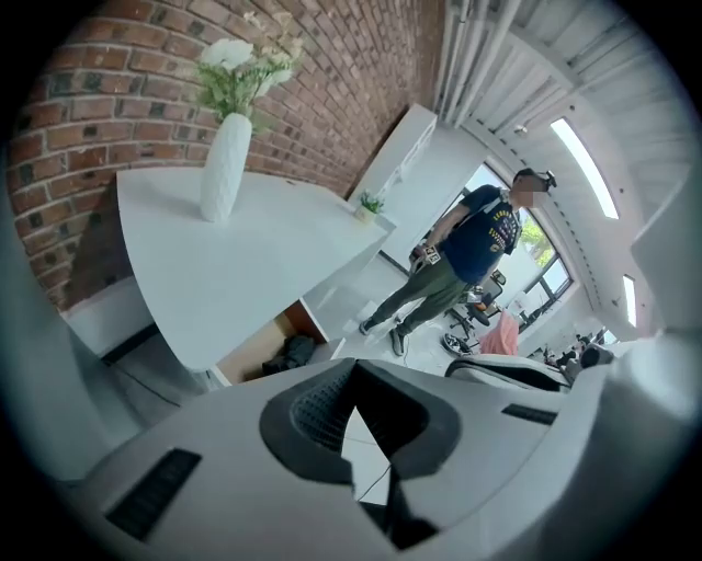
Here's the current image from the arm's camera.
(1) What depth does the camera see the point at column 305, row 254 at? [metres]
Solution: Somewhere near 0.382m.
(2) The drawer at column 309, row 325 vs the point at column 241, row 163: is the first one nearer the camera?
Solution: No.
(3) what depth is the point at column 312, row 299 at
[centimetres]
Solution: 117.1cm or so.
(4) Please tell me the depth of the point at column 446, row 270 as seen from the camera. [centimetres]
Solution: Close to 94.5cm.
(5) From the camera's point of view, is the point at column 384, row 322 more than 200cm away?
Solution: No.
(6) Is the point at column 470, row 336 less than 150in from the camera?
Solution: Yes.
